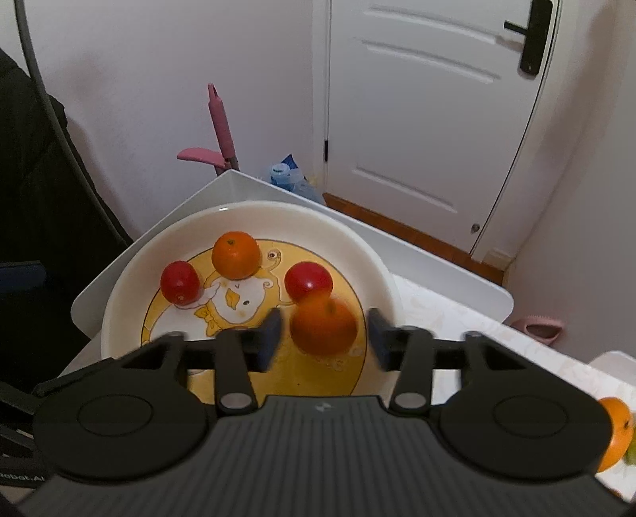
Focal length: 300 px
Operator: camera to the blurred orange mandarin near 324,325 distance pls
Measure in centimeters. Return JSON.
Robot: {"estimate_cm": 12.9}
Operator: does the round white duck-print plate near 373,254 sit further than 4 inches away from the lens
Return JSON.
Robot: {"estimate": true}
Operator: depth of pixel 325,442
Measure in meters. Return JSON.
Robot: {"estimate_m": 0.046}
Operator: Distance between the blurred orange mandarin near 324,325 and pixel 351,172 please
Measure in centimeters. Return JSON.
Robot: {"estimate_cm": 121.4}
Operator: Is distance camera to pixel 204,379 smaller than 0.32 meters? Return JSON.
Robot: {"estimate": true}
